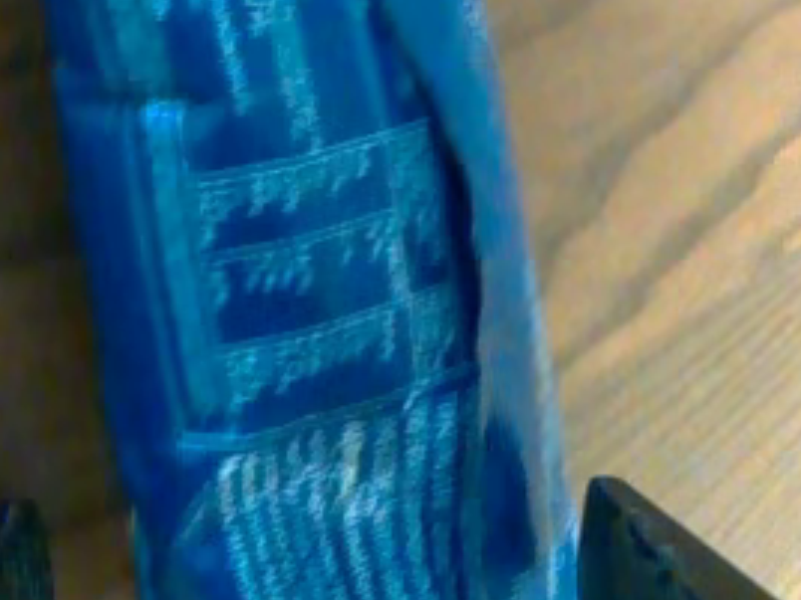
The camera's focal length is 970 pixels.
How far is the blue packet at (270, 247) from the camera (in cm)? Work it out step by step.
Real size: about 4.2 cm
Edge pixels: (90, 284), (515, 198)
Size in the image = sqrt((515 - 90)^2 + (284 - 198)^2) = 434 px
Distance = focal length * real size / size in the image = 970 * 4.2 / 434 = 9.4 cm
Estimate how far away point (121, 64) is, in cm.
7.7
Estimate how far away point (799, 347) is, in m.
0.202
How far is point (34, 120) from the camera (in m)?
0.098
